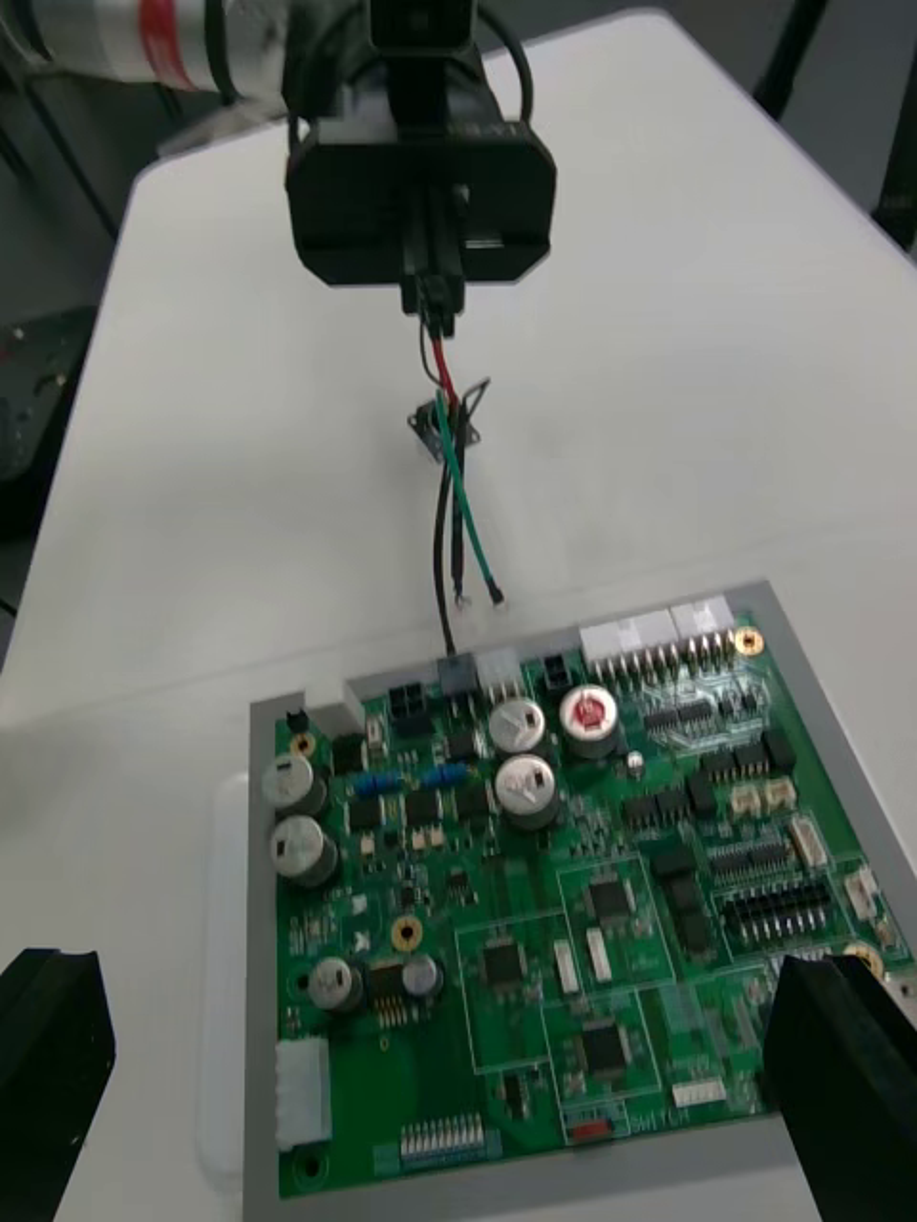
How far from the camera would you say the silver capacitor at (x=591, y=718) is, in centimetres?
Approx. 22.9 centimetres

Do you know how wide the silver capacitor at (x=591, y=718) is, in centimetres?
Approx. 1.7 centimetres

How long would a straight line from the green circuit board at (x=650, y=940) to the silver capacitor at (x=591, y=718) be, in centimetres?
Approx. 6.4 centimetres

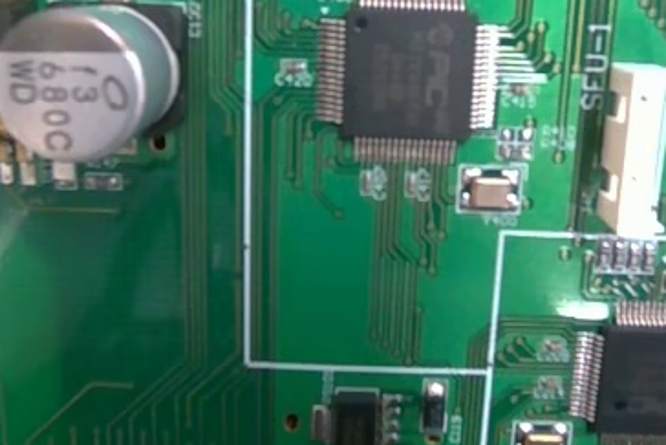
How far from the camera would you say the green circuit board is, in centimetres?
Approx. 5.7 centimetres

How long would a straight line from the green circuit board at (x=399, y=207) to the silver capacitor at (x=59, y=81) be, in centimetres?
Approx. 2.7 centimetres

